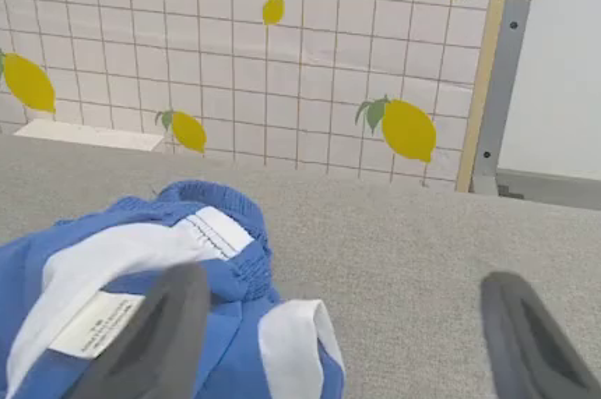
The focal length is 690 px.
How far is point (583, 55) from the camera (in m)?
1.092
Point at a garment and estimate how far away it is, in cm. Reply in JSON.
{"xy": [147, 237], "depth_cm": 26.2}
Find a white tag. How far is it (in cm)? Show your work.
Pixel: (78, 332)
Edge pixels: (70, 353), (123, 294)
Size in pixels = √((123 - 70)² + (353 - 294)²) = 79 px
Actual size ≈ 2.5 cm
Depth = focal length × actual size / size in pixels = 690 × 2.5 / 79 = 21.8 cm
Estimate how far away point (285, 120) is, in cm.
103.4
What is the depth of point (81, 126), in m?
1.085
